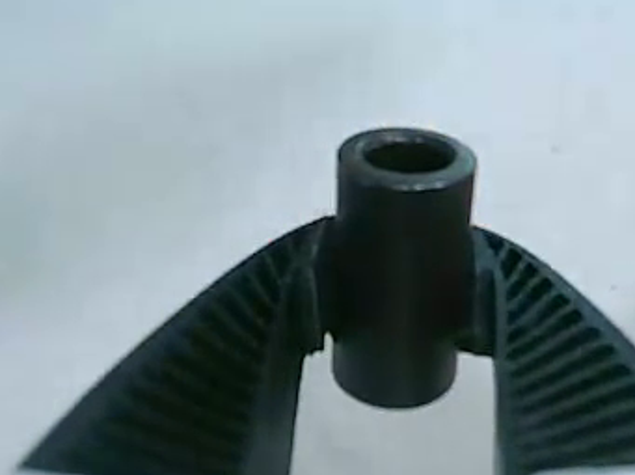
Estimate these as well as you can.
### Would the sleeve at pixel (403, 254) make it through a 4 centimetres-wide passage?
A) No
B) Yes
B)

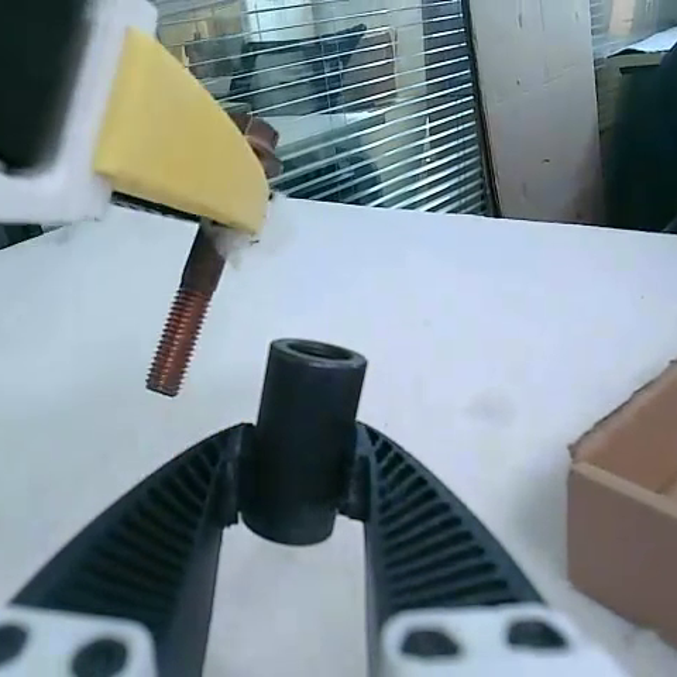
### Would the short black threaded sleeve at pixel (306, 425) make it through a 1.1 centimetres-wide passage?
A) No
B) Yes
A)

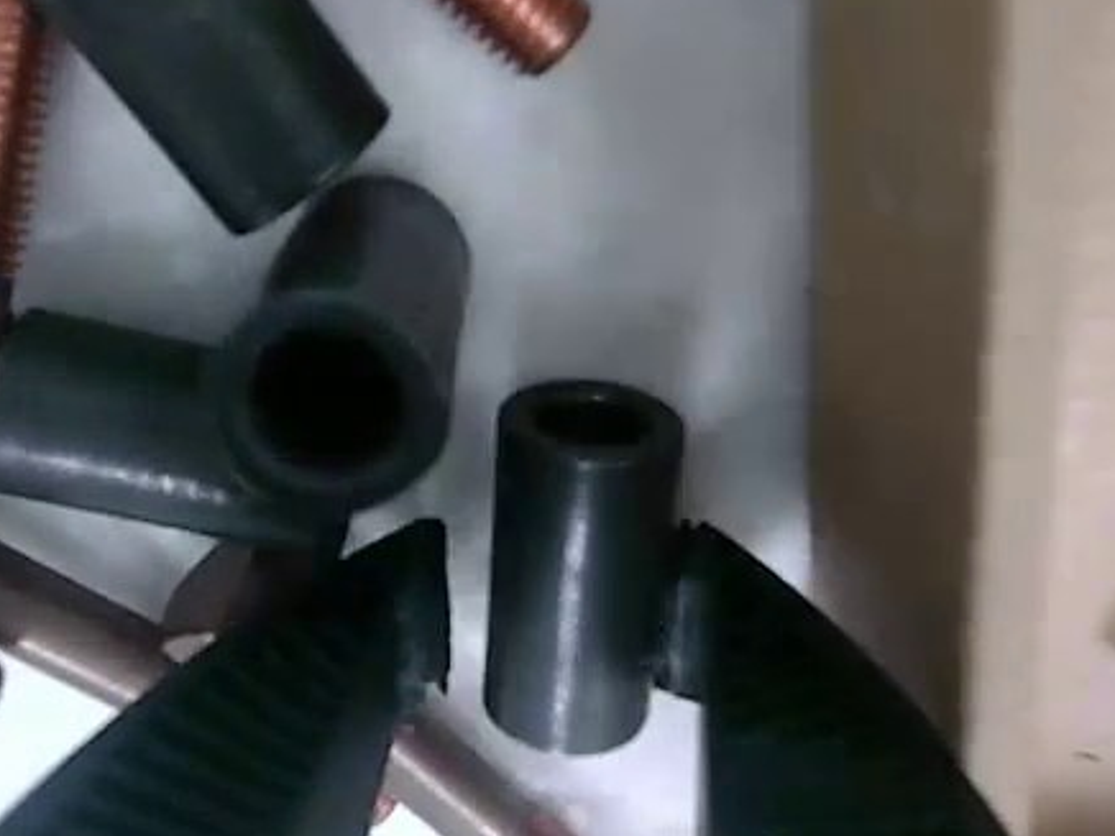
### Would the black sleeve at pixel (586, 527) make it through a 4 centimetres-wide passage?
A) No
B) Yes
B)

